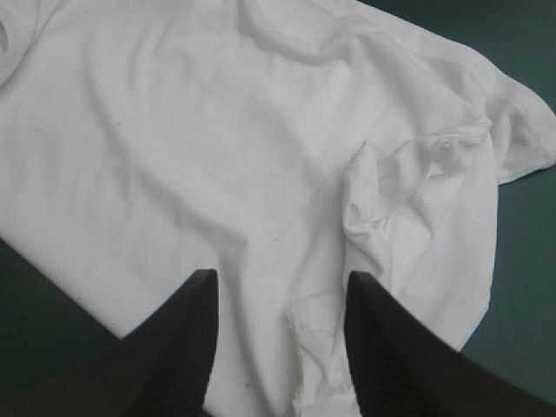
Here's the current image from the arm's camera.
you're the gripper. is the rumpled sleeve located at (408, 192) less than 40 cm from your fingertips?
Yes
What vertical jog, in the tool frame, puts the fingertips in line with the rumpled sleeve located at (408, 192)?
Down: 3.7 cm
